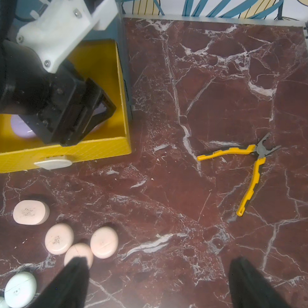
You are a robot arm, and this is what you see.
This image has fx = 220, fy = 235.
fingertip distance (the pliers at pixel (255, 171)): 15.3 in
